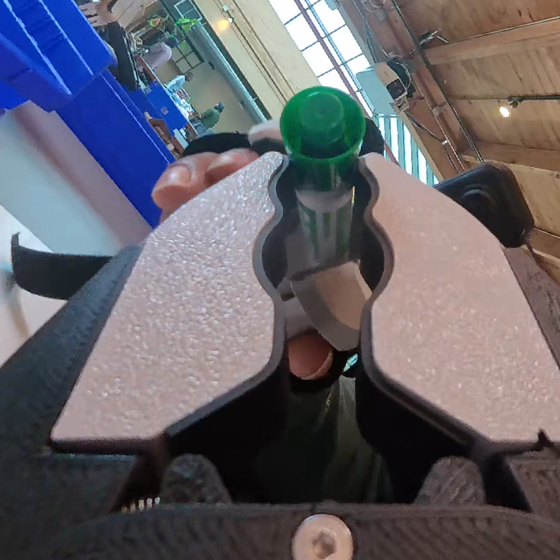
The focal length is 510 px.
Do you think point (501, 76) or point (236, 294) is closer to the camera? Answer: The nearer to the camera, of point (501, 76) and point (236, 294), is point (236, 294).
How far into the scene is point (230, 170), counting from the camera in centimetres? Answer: The depth of point (230, 170) is 17.3 centimetres.
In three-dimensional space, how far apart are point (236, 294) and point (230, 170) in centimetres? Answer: The segment joining point (236, 294) and point (230, 170) has a length of 9.5 centimetres.
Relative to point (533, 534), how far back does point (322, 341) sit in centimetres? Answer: From the viewpoint, point (322, 341) is farther than point (533, 534) by approximately 13.0 centimetres.
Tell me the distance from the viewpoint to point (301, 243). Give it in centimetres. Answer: Along the camera's viewing axis, point (301, 243) is 14.0 centimetres out.
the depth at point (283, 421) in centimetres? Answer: Looking through the camera, point (283, 421) is about 8.5 centimetres away.
